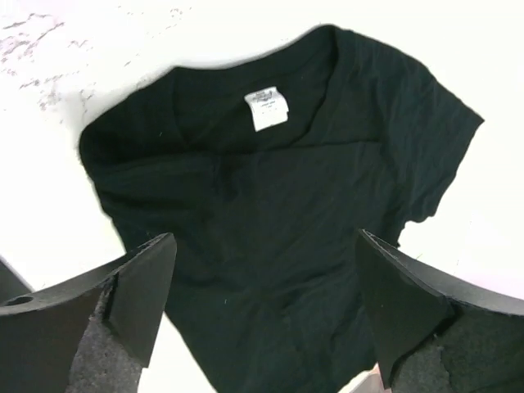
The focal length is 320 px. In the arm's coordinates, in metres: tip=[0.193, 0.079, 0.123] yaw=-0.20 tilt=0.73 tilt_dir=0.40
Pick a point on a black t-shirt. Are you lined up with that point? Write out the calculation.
Black t-shirt: at (264, 208)
Going straight down, the gripper lands at: (175, 167)
Gap right in the picture ≈ 0.085 m
Gap up in the picture ≈ -0.067 m
Picture right, in the arm's axes = (cos(yaw), sin(yaw)) = (cos(-0.20), sin(-0.20)) = (0.980, -0.199)
Picture up, in the arm's axes = (-sin(yaw), cos(yaw)) = (0.199, 0.980)
Move = gap right * picture right + gap up * picture up = 0.085 * (0.980, -0.199) + (-0.067) * (0.199, 0.980) = (0.070, -0.083) m
Goal = tip + move = (0.193, 0.079) + (0.070, -0.083) = (0.263, -0.004) m
Distance to move = sqrt(0.070^2 + (-0.083)^2) = 0.109 m
Lined up (within 0.02 m)? 0.109 >= 0.02, so no
